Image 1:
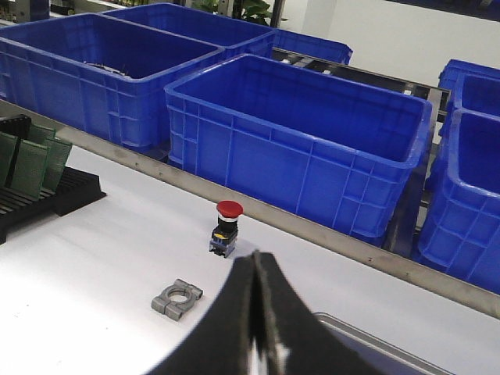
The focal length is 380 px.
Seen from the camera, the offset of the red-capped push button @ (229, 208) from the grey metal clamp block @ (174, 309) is 2.3 inches to the right, 4.2 inches up and 3.9 inches forward.
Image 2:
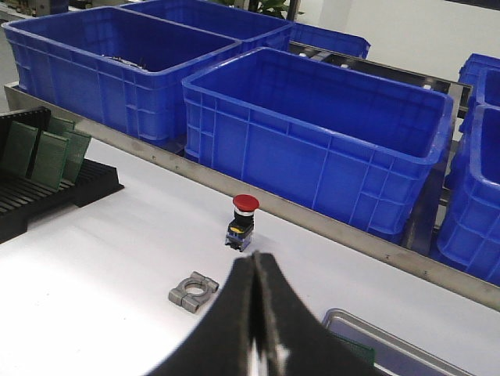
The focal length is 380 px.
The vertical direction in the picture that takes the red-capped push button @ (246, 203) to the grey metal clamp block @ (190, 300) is down.
